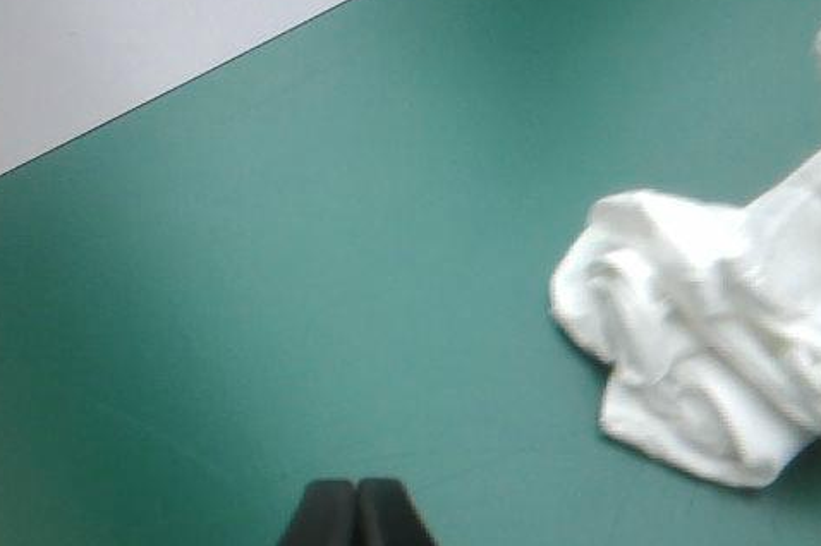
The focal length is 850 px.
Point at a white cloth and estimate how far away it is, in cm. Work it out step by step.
Location: (751, 328)
Endpoints: (710, 205), (779, 472)
Apparent size = √((779 - 710)² + (472 - 205)²) = 276 px
Physical size ≈ 15.4 cm
Depth = focal length × physical size / apparent size = 850 × 15.4 / 276 = 47.4 cm
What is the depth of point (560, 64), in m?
0.596
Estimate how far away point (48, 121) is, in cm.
170.3
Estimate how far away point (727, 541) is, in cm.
43.4
